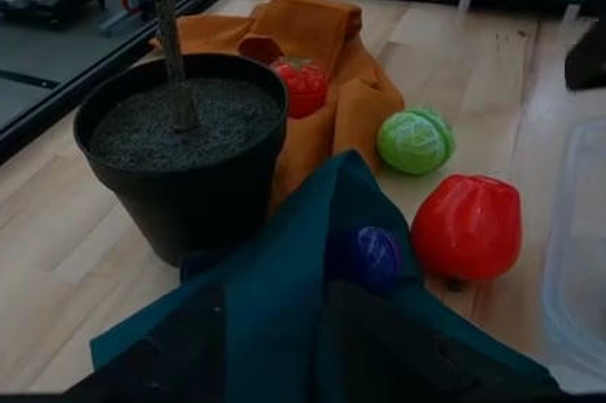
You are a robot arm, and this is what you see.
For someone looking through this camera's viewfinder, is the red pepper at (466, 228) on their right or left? Right
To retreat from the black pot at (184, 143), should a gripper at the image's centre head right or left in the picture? Right
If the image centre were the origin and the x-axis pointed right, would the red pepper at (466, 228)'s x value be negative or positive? Positive
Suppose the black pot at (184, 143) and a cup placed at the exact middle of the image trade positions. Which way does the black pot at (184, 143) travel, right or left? Right
